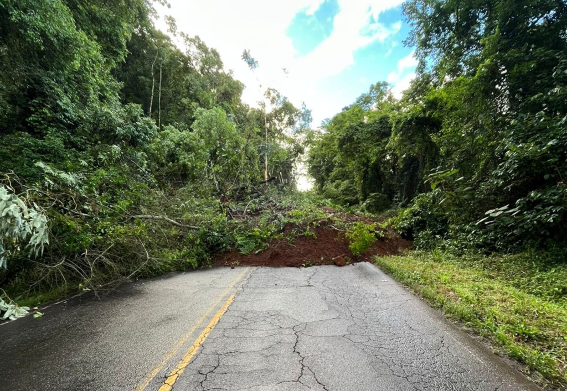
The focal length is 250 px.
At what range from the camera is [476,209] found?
6.84 meters

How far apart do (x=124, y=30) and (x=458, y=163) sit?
14698 millimetres

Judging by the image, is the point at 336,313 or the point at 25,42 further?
the point at 25,42

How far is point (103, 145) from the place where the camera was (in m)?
9.27

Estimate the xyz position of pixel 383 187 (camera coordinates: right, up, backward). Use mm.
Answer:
(7608, 587, -18922)

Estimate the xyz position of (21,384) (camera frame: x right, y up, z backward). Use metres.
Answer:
(-2.29, -1.65, -2.19)

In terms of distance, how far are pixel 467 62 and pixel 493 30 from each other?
917 millimetres

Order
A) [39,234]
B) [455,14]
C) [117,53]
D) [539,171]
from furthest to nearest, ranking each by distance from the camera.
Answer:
1. [117,53]
2. [455,14]
3. [539,171]
4. [39,234]

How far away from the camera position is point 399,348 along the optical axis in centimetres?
265

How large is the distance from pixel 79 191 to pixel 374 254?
782cm

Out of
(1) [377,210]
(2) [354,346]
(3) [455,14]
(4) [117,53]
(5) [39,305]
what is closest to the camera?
(2) [354,346]

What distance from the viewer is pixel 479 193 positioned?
6.61 metres

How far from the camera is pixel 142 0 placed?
11.6 m

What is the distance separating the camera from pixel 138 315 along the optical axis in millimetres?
3633

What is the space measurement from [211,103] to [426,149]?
655 inches

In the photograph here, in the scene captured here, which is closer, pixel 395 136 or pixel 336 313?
pixel 336 313

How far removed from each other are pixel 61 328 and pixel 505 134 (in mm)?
9216

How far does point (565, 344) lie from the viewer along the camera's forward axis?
7.93 feet

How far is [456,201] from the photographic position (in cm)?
711

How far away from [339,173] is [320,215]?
1836 cm

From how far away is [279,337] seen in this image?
2.94 metres

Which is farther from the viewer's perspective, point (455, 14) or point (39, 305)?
point (455, 14)

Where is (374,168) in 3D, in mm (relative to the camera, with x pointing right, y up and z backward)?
(6910, 2029, -19078)
